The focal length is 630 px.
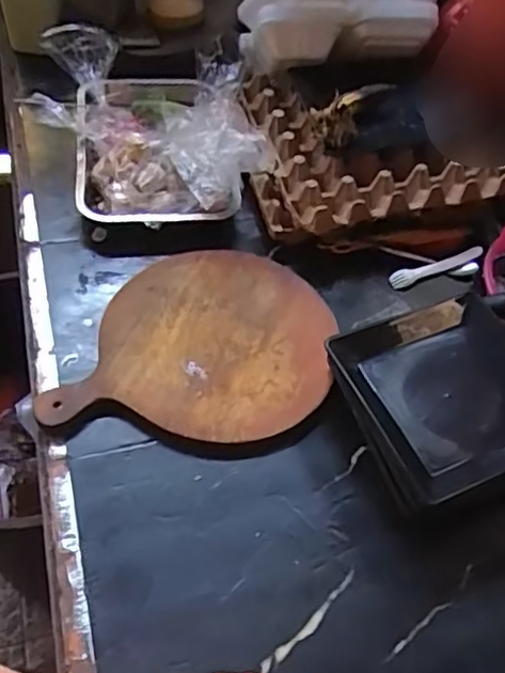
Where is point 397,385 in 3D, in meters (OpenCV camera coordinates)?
(0.149, 0.050, 0.643)

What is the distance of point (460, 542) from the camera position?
0.599m

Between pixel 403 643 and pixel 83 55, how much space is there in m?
0.840

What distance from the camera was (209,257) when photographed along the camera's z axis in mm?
768

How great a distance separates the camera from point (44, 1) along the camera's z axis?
945 mm

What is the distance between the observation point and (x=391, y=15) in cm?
88.2

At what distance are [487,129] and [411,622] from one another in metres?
0.672

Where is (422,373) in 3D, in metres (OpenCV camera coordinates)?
(0.177, 0.039, 0.653)

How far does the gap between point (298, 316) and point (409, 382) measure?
149 mm

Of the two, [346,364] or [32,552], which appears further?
[32,552]

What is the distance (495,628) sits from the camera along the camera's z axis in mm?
550

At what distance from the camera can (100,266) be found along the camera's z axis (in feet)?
2.528

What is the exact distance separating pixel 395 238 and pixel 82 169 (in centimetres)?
40.8

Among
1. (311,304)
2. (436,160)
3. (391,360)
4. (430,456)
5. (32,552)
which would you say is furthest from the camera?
(32,552)

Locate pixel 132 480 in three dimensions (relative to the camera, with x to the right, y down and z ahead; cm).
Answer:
(-11.5, 13.9, 61.1)

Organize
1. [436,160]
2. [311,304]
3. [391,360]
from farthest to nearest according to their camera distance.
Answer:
1. [436,160]
2. [311,304]
3. [391,360]

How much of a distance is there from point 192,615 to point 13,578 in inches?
36.85

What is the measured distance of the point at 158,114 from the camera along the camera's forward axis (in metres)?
0.893

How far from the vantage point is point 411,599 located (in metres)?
0.560

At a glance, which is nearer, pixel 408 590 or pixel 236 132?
pixel 408 590

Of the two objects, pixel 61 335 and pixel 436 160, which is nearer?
pixel 61 335

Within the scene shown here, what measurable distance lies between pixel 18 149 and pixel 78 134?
110 mm

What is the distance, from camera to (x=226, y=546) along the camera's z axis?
576 mm
